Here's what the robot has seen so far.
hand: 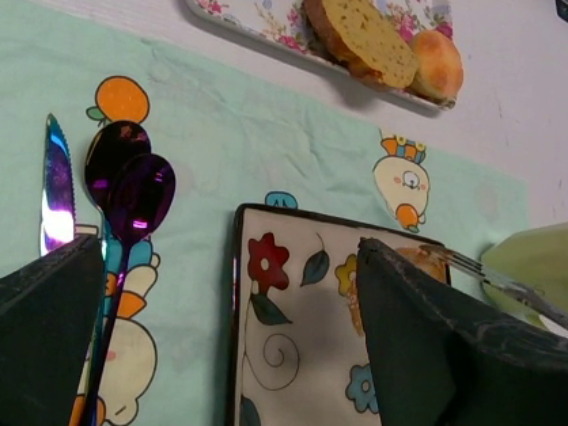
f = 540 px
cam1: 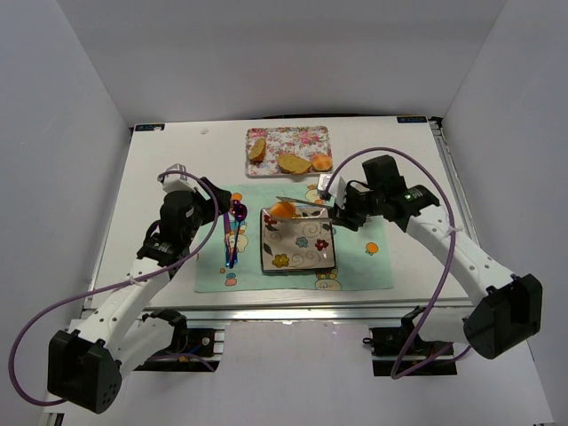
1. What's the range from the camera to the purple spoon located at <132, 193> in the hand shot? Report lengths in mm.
303
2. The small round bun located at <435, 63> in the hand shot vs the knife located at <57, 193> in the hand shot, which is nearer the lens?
knife
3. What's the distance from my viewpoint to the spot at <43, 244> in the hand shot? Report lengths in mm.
288
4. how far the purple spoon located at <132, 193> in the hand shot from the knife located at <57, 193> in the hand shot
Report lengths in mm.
42
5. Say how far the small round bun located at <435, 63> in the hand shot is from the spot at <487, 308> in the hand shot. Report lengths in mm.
428
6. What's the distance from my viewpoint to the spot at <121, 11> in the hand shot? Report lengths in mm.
343
